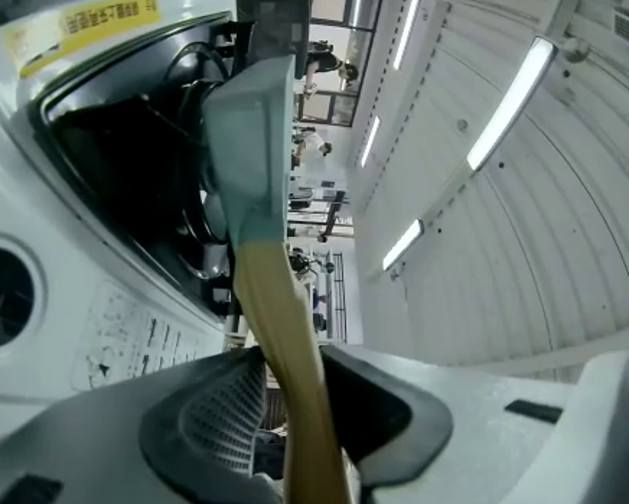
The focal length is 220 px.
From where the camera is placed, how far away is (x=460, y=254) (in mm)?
2342

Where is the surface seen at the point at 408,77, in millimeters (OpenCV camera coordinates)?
(1625, -2852, 2889)

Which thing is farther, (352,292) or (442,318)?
(352,292)

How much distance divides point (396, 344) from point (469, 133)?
336.3 centimetres

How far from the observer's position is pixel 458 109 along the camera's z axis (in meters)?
2.203

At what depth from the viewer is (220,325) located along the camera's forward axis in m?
0.202

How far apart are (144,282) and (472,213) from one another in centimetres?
279.2

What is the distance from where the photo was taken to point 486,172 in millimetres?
1886

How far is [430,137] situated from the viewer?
2.850 meters

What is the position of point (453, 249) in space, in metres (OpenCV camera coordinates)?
(1.706, -0.025, 2.466)

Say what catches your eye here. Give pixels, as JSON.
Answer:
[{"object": "handle", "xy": [279, 341]}]

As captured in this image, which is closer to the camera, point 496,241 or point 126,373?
point 126,373

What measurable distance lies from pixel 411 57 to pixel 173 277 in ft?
14.652

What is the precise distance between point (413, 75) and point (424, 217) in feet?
7.717

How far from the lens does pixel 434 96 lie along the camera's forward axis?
2.615m

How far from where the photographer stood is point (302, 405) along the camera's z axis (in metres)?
0.080

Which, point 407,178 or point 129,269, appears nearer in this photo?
point 129,269

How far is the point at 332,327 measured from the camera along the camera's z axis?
13.890 feet
